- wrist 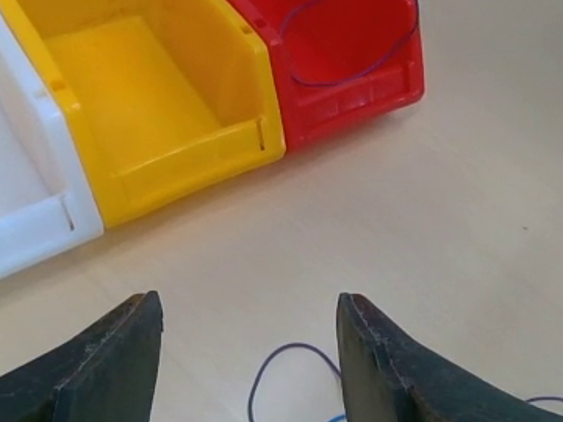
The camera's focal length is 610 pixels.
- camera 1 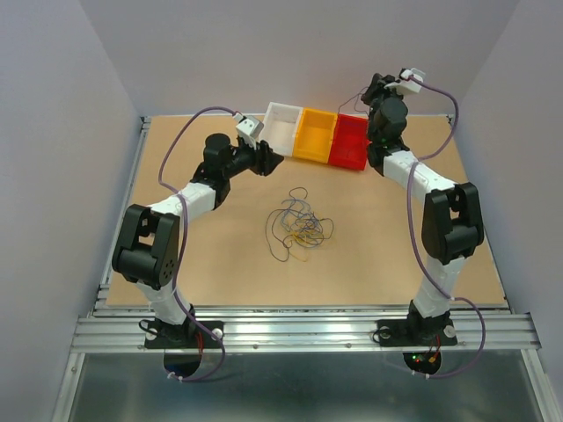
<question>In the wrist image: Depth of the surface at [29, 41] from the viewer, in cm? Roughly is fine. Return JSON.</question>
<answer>{"estimate_cm": 32}</answer>
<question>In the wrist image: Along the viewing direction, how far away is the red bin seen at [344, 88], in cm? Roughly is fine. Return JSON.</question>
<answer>{"estimate_cm": 40}</answer>
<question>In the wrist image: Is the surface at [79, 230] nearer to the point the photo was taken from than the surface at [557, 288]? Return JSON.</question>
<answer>{"estimate": true}</answer>
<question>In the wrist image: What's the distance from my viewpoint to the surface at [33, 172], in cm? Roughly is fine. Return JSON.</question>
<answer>{"estimate_cm": 36}</answer>
